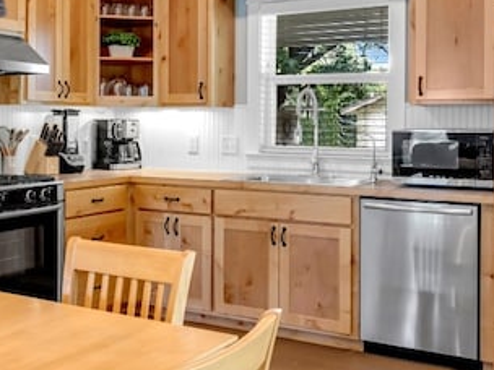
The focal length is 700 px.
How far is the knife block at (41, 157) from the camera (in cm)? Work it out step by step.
Endpoints: (41, 138), (41, 174)
Actual size ≈ 23.4 cm
Apparent size = 174 − 138 = 36 px
Distance = focal length × actual size ÷ apparent size = 700 × 23.4 ÷ 36 = 455.0 cm
